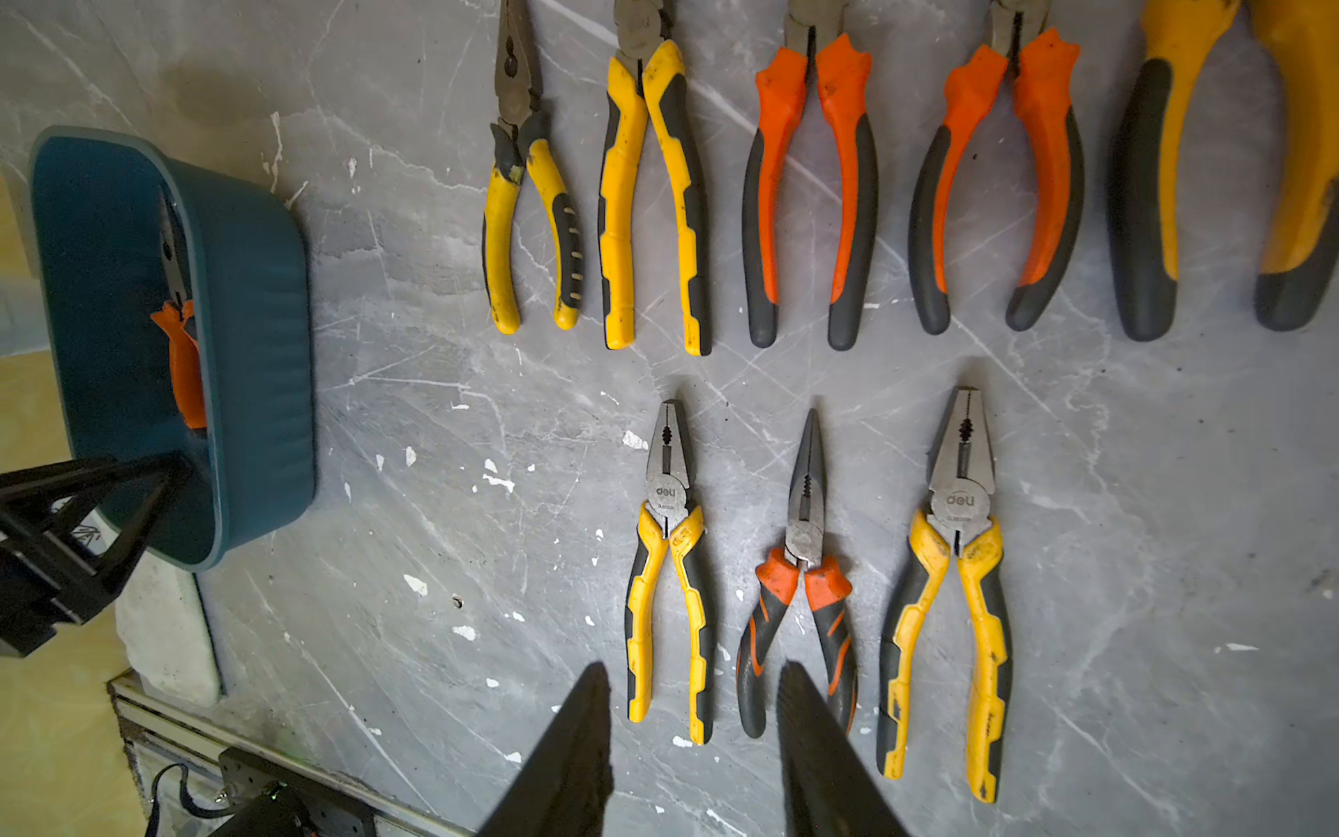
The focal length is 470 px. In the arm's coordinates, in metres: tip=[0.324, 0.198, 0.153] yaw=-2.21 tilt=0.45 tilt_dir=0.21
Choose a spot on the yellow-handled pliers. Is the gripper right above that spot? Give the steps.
Yellow-handled pliers: pixel (523, 123)
Going straight down, the gripper lands at: (787, 486)
Offset right in the image ≈ -0.134 m
Offset up in the image ≈ 0.161 m
Image right, in the arm's axes = (cos(yaw), sin(yaw)) = (cos(-2.21), sin(-2.21)) = (-0.597, -0.803)
Image up, in the arm's axes = (-sin(yaw), cos(yaw)) = (0.803, -0.597)
Move = offset right × image right + offset up × image up = -0.134 × (-0.597, -0.803) + 0.161 × (0.803, -0.597) = (0.209, 0.011) m
New position = tip + move = (0.324, 0.198) + (0.209, 0.011) = (0.533, 0.209) m
Length of the move = √(0.209² + 0.011²) = 0.209 m
Lined up (within 0.02 m)? 0.209 ≥ 0.02, so no
